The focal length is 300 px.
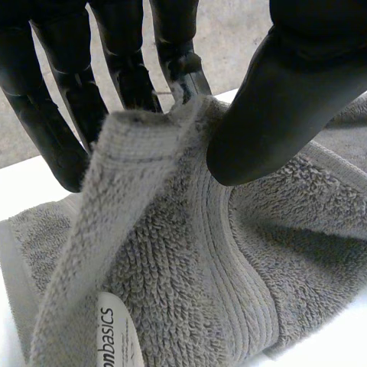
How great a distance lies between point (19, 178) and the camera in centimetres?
50.0

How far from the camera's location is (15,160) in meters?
0.558

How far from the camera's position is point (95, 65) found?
0.598m

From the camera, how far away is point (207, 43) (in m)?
0.740

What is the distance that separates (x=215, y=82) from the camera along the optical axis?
0.787 metres

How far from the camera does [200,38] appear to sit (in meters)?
0.725

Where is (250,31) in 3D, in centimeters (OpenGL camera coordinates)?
(17.6, 40.2, -80.6)

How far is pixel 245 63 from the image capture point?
0.826m

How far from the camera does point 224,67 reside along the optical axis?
789 millimetres

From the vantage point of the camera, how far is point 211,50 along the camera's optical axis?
75.2 centimetres
